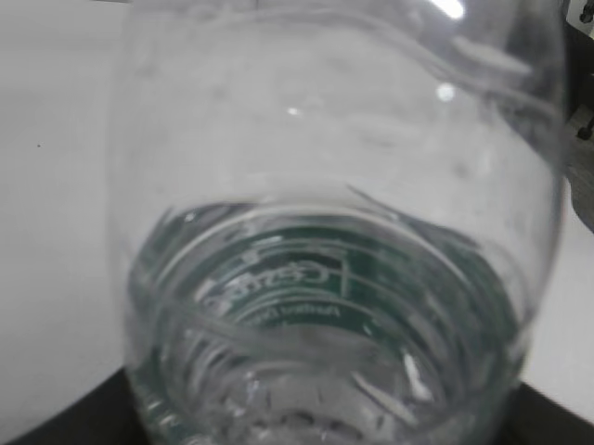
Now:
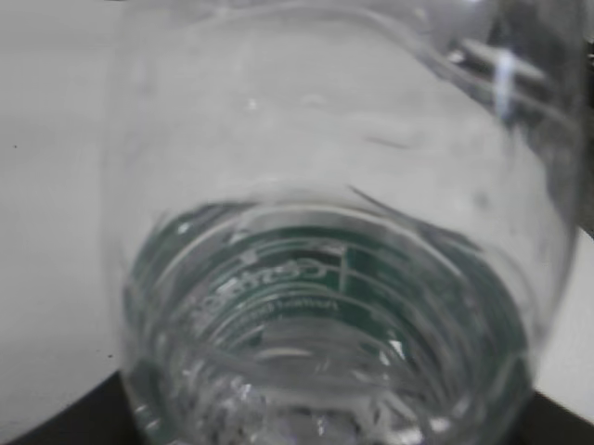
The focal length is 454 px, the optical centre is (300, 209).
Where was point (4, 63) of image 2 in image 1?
[29, 71]
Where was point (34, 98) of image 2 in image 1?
[58, 107]
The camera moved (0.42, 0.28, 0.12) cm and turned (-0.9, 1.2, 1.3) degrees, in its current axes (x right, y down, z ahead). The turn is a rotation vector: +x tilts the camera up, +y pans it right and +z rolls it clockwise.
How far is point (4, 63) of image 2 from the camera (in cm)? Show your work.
Same point in image 1: (29, 71)
Lens distortion: small
With the camera's turn undone = (29, 71) rotated by (0.9, -1.2, -1.3) degrees = (11, 68)
Disparity in x = 11 − 4 = 7 px, too small to triangulate
Depth ≈ 29.0 cm
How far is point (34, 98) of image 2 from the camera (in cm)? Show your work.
Same point in image 1: (58, 107)
Lens distortion: small
With the camera's turn undone = (58, 107) rotated by (0.9, -1.2, -1.3) degrees = (42, 104)
Disparity in x = 42 − 34 = 8 px, too small to triangulate
Depth ≈ 26.8 cm
